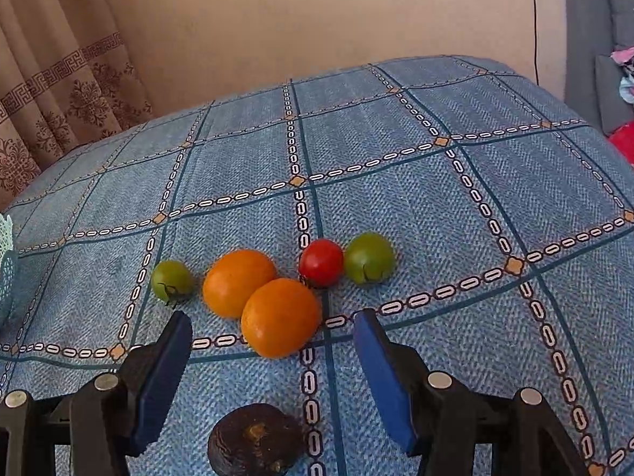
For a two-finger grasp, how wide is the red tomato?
It measures about 2.5 centimetres.
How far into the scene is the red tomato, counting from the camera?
Maybe 17.9 centimetres.
